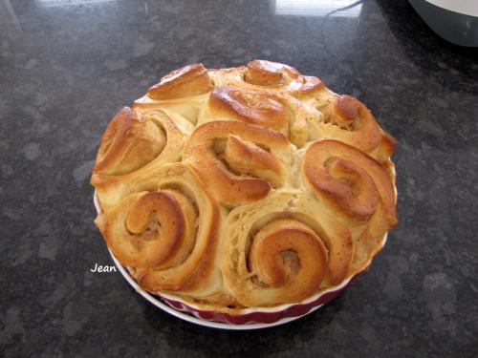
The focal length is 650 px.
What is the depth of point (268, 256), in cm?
54.8
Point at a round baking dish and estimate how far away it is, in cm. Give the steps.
Location: (240, 318)
Opposite edges: (122, 275), (346, 286)
Span in pixels = √((346 - 122)² + (286 - 275)²) = 224 px
Physical span ≈ 20.0 cm
Distance = focal length × physical span / span in pixels = 650 × 20.0 / 224 = 58.0 cm
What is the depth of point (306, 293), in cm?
55.8
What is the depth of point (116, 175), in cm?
61.0
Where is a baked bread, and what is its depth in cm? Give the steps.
Location: (243, 186)
Opposite edges: (97, 186), (392, 186)
Span in pixels = 392 - 97 = 295 px
Physical span ≈ 26.6 cm
Distance = focal length × physical span / span in pixels = 650 × 26.6 / 295 = 58.6 cm
